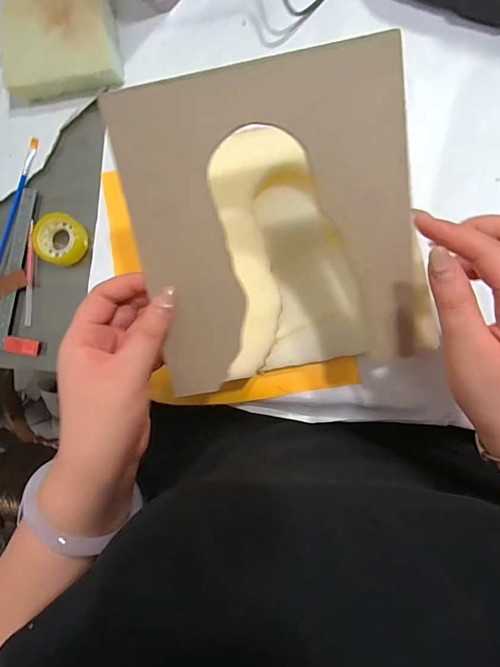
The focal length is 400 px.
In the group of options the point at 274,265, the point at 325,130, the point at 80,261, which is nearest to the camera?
the point at 325,130

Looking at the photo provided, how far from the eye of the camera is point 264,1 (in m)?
0.396

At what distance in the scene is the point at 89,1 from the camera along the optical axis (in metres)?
0.381

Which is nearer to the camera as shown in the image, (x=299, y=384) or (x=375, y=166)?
(x=375, y=166)

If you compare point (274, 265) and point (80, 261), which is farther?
point (80, 261)

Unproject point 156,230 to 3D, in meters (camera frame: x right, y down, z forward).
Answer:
(-0.063, -0.070, 0.264)

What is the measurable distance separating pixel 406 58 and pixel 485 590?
17.35 inches

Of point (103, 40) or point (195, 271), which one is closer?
point (195, 271)

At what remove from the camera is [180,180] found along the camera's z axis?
0.836 ft

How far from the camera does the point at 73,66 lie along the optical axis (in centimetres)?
38.0

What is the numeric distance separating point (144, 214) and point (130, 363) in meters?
0.099

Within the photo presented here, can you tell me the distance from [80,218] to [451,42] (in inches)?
16.29

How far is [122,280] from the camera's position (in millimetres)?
274

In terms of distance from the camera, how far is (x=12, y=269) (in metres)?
0.404

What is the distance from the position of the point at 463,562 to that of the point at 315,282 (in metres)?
0.234

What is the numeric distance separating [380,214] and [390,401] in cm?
19.0

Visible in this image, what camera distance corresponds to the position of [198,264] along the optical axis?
0.274 m

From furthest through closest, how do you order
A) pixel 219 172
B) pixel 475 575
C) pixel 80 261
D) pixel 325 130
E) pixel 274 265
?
pixel 80 261
pixel 274 265
pixel 219 172
pixel 325 130
pixel 475 575

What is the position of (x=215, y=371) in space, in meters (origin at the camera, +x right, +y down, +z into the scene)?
(-0.026, 0.027, 0.291)

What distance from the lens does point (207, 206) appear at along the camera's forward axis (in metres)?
0.261

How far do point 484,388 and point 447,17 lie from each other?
1.225 feet

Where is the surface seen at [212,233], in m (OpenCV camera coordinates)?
(-0.026, -0.068, 0.267)

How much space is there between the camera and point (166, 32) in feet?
1.310
